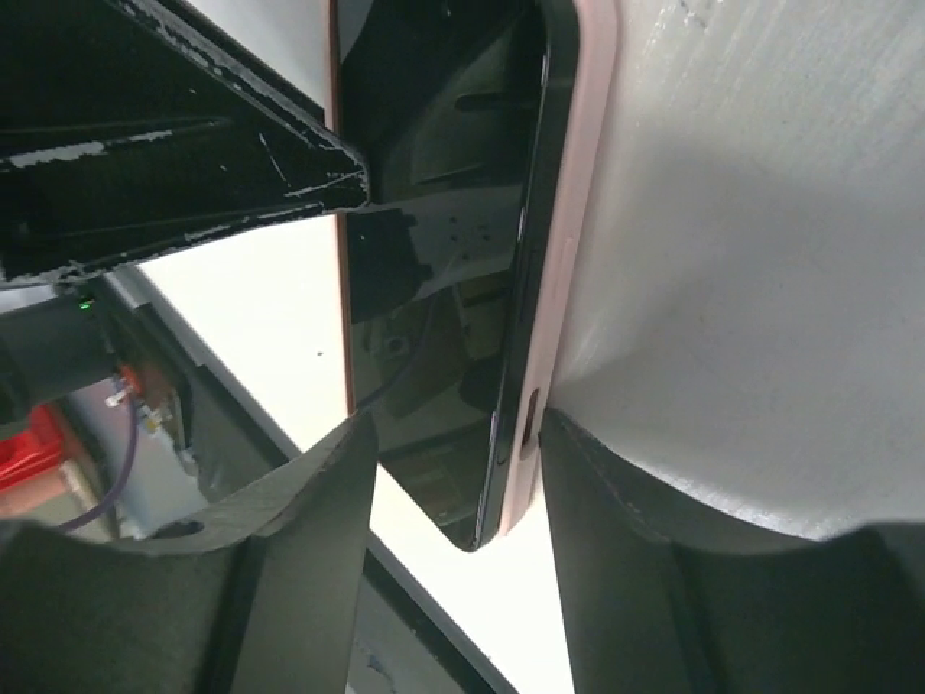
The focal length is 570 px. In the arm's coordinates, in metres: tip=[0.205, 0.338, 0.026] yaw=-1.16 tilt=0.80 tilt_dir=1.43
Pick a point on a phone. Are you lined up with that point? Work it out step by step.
Phone: at (473, 101)
Where the gripper would land, going straight down: (468, 415)
Error right in the picture ≈ 0.001 m
Error up in the picture ≈ 0.077 m
Picture right, in the arm's axes = (cos(yaw), sin(yaw)) = (cos(-1.16), sin(-1.16)) = (0.399, -0.917)
Picture up, in the arm's axes = (-sin(yaw), cos(yaw)) = (0.917, 0.399)
Move = error right * picture right + error up * picture up = 0.001 * (0.399, -0.917) + 0.077 * (0.917, 0.399) = (0.071, 0.030) m
Target = tip + move = (0.205, 0.338) + (0.071, 0.030) = (0.276, 0.368) m
Distance to move = sqrt(0.071^2 + 0.030^2) = 0.077 m
Lined up (within 0.02 m)? 0.077 >= 0.02, so no
